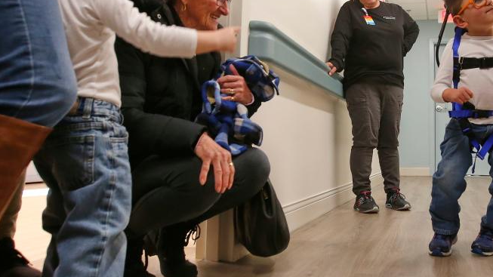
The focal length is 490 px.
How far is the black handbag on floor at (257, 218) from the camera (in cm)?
145.1
